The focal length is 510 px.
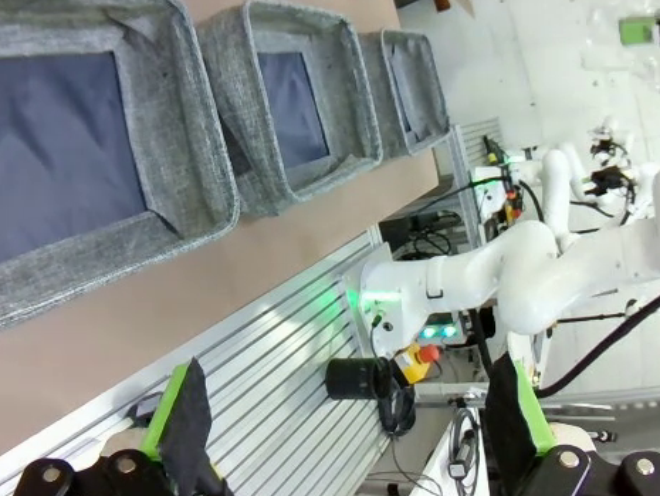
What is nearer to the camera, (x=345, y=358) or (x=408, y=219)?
(x=345, y=358)

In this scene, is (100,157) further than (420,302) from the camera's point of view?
No

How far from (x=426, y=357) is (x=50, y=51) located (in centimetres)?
97.0

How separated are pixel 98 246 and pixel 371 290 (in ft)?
2.323

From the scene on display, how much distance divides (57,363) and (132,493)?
329 millimetres

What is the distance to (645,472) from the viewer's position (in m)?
0.083

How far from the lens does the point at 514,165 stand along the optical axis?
6.712ft

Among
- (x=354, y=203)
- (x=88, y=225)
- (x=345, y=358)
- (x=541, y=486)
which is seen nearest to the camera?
(x=541, y=486)

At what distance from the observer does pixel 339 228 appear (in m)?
0.757

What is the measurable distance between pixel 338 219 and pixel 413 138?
375 mm

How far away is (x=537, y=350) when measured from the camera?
8.283 ft

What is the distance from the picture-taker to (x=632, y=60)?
411mm

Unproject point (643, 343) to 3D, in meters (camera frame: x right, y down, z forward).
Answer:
(2.450, 0.750, 3.473)

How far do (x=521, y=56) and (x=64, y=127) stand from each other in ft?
11.580

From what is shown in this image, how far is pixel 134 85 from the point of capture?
443 mm

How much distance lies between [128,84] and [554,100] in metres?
3.462

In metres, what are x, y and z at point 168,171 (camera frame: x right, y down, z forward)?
(-0.152, -0.072, 0.466)

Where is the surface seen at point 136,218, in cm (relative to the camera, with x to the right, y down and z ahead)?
(-17.1, -2.6, 43.7)

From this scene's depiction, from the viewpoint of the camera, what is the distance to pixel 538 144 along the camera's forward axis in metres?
3.443

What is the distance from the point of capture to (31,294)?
32.7 cm

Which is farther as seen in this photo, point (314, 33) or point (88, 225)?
point (314, 33)

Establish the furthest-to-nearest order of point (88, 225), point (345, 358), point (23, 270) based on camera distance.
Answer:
1. point (345, 358)
2. point (88, 225)
3. point (23, 270)

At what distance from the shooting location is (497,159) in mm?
2366
